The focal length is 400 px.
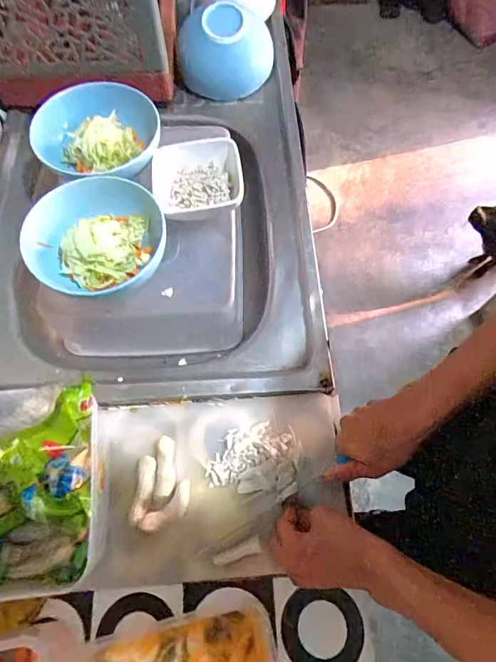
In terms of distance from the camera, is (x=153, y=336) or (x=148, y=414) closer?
(x=148, y=414)

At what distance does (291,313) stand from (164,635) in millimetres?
395

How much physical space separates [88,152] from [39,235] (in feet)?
0.463

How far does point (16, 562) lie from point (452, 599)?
409 millimetres

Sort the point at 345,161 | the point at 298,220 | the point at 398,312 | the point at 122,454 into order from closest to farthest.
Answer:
the point at 122,454, the point at 298,220, the point at 398,312, the point at 345,161

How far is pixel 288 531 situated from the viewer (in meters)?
0.424

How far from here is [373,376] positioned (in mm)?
1330

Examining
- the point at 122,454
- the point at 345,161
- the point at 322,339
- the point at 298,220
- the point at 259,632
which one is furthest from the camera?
the point at 345,161

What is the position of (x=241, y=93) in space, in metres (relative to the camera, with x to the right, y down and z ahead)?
(-0.013, -0.458, 0.776)

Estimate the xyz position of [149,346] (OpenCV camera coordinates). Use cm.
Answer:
(-14.8, 2.3, 60.4)

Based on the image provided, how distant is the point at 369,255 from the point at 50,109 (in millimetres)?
1244

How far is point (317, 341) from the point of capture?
1.773 feet

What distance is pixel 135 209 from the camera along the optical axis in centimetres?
53.3

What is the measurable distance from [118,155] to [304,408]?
1.384 ft

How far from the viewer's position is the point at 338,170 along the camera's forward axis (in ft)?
5.344

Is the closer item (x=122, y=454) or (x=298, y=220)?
(x=122, y=454)

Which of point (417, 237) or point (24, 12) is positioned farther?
point (417, 237)

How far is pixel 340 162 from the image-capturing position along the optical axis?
5.417 feet

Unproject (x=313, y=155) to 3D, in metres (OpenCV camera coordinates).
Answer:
(0.265, -0.703, 1.619)

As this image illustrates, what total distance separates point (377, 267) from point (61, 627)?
55.09 inches

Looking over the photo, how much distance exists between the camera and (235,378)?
51.9 centimetres

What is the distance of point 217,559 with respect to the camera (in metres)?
0.446

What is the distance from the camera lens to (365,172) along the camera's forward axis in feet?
5.402
